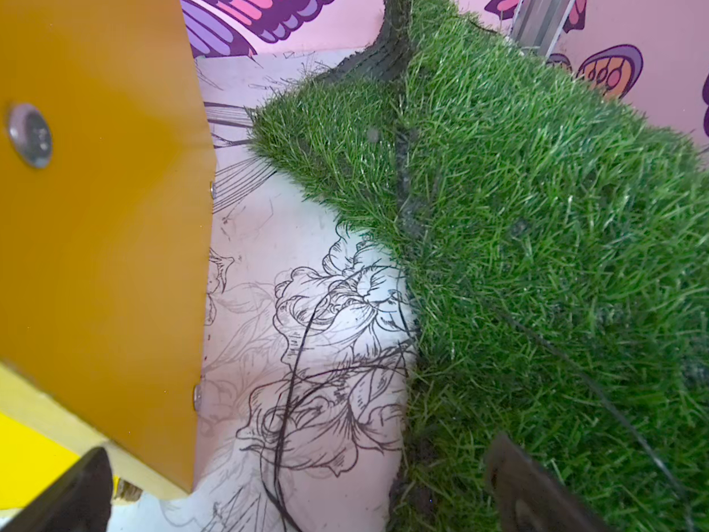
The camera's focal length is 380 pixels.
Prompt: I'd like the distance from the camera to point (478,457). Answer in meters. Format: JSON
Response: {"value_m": 0.161}

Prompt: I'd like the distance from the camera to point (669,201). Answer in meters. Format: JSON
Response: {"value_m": 0.162}

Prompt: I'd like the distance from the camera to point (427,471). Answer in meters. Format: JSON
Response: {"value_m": 0.161}

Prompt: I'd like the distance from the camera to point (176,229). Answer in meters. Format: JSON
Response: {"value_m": 0.155}

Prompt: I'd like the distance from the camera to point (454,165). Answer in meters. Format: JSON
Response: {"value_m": 0.188}

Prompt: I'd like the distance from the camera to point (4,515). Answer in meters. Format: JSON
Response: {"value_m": 0.137}

